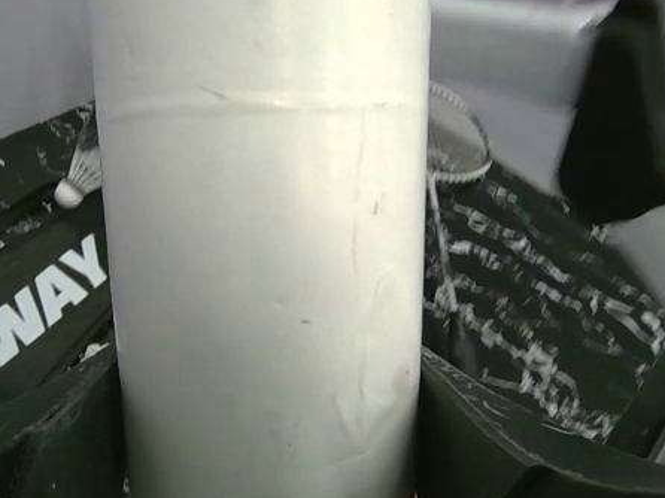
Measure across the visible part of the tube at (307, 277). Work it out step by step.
Real size ≈ 5.9 cm
Endpoints: (111, 277), (422, 277)
Apparent size = 422 - 111 = 311 px
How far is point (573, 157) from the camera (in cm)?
37.1
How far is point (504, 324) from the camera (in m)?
0.62
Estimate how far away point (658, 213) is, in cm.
37.3
